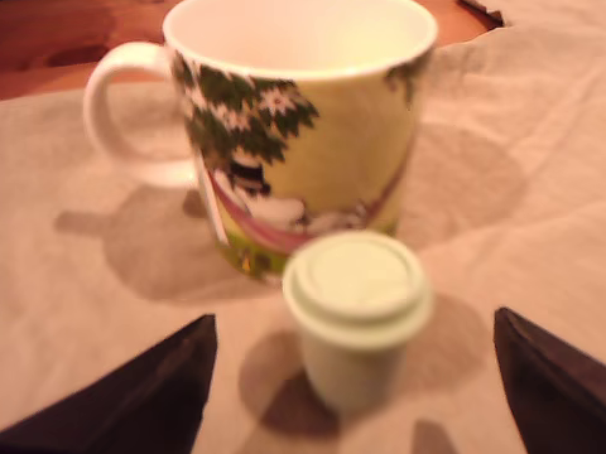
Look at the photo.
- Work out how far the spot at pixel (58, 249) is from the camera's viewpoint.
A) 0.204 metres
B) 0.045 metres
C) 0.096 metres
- A
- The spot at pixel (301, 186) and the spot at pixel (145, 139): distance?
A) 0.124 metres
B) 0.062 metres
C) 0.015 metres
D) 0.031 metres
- A
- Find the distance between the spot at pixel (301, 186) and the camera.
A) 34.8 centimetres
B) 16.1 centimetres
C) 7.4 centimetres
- B
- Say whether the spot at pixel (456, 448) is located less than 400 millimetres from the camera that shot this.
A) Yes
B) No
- A
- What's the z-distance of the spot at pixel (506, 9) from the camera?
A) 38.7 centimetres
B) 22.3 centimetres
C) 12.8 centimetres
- A
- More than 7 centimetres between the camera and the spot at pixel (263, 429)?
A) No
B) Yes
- B
